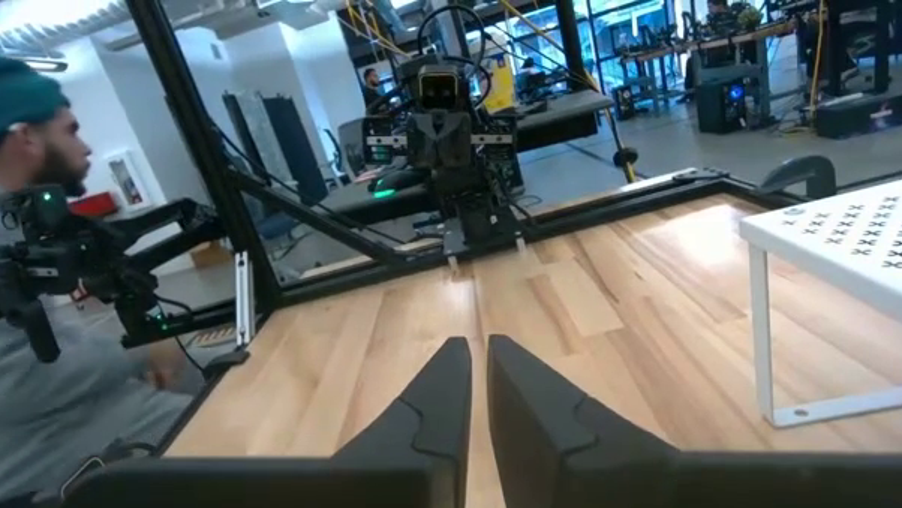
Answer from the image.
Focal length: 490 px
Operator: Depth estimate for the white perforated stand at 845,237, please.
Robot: Roughly 22.3cm.
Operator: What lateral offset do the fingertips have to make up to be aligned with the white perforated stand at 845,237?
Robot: Best guess: 18.0cm right.
